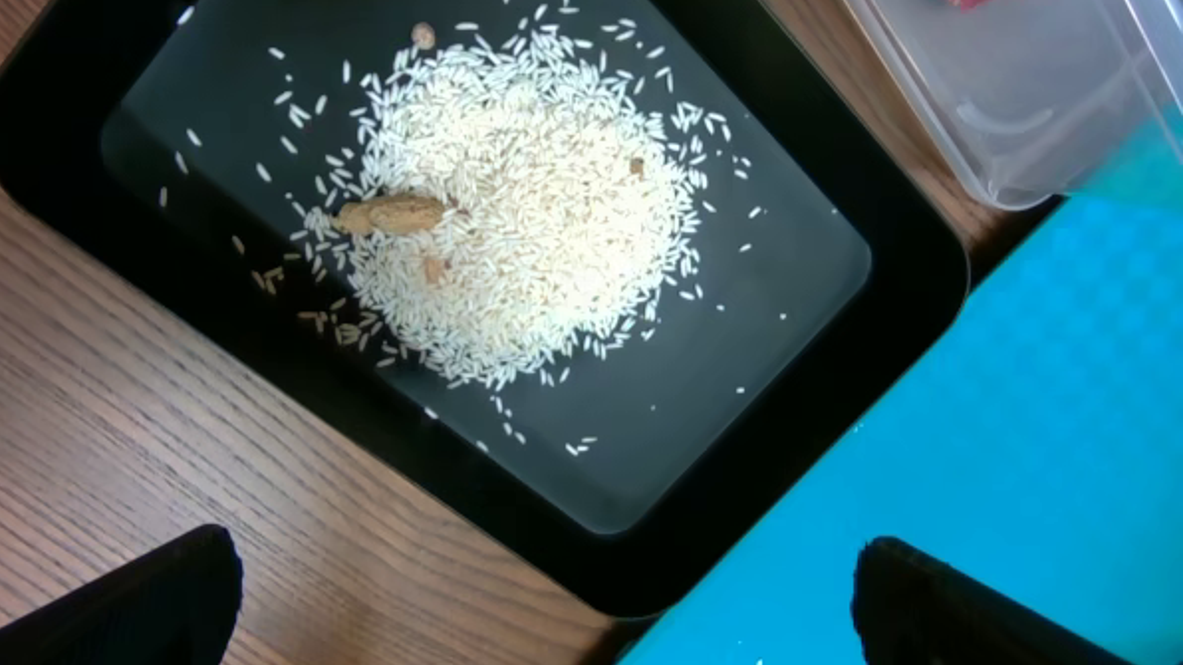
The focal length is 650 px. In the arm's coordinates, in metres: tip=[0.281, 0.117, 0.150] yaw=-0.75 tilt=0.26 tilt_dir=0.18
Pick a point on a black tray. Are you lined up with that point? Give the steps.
Black tray: at (624, 531)
Where the gripper would land: (483, 322)
Gap right in the image ≈ 0.058 m
Gap up in the image ≈ -0.095 m
Image right, in the arm's axes = (cos(yaw), sin(yaw)) = (cos(-0.75), sin(-0.75)) = (0.732, -0.682)
Image up, in the arm's axes = (-sin(yaw), cos(yaw)) = (0.682, 0.732)
Move = gap right × image right + gap up × image up = 0.058 × (0.732, -0.682) + (-0.095) × (0.682, 0.732) = (-0.022, -0.109) m
New position = tip + move = (0.281, 0.117) + (-0.022, -0.109) = (0.259, 0.008) m
Length of the move = √((-0.022)² + (-0.109)²) = 0.111 m
Lined up (within 0.02 m)? 0.111 ≥ 0.02, so no
